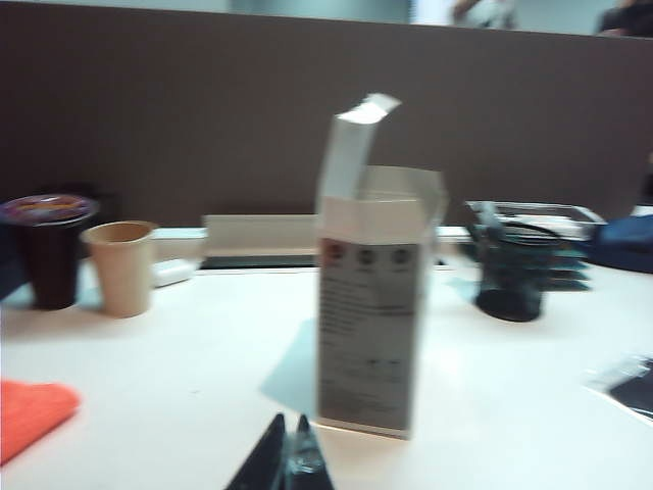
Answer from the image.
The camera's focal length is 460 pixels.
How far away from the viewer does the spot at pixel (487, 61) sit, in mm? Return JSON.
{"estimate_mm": 729}
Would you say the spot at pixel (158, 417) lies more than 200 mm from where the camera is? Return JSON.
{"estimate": true}
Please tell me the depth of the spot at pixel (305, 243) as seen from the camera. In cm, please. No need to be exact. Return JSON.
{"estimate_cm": 76}
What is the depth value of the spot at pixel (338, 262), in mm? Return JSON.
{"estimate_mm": 322}
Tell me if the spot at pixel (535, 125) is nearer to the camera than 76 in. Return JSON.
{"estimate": true}
